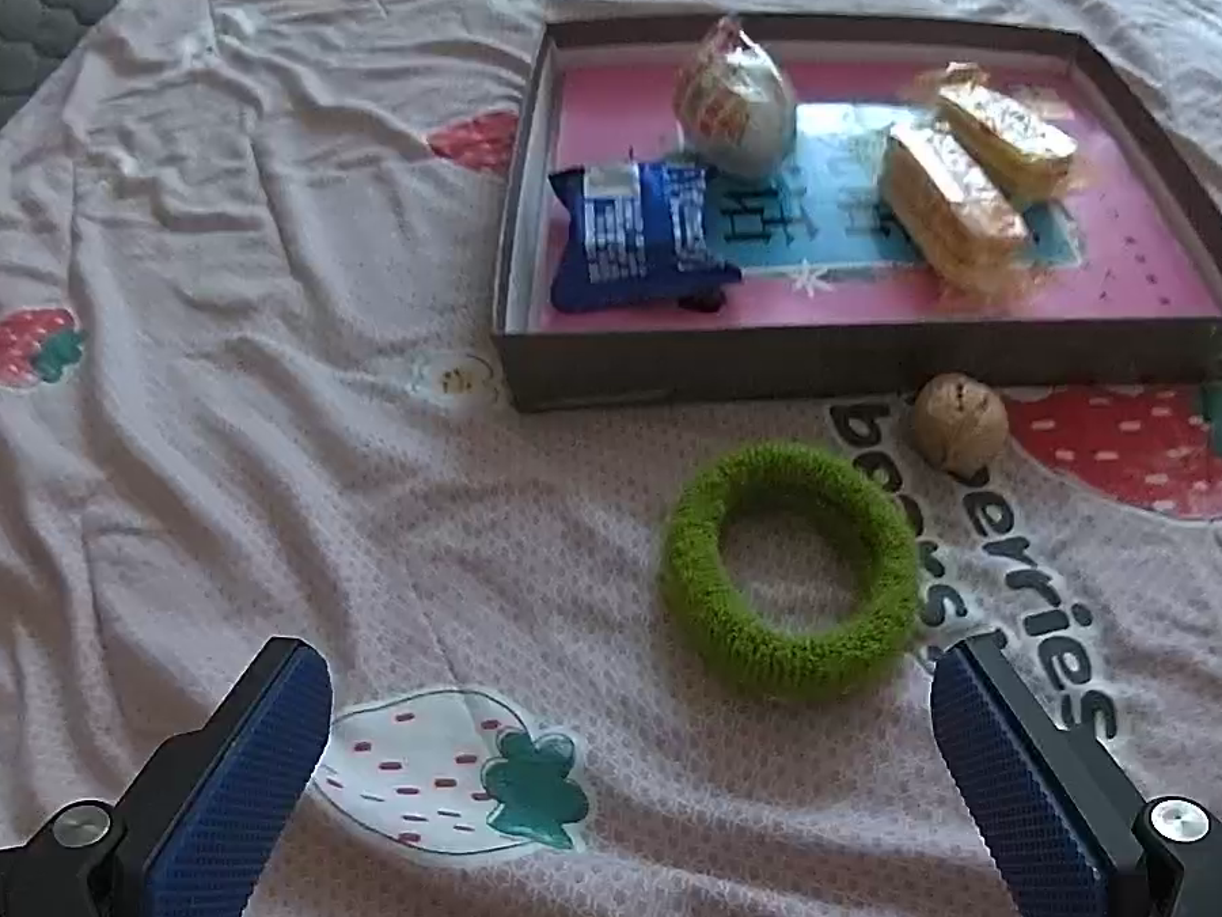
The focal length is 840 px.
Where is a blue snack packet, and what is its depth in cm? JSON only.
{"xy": [633, 235], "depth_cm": 31.9}
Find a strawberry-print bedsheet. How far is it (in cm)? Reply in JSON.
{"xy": [110, 575], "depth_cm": 24.7}
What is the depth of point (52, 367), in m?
0.314
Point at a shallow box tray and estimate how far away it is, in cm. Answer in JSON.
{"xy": [871, 364], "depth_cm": 29.0}
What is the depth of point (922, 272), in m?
0.331
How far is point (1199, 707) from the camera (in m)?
0.209
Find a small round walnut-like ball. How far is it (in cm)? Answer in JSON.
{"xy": [961, 421], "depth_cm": 26.2}
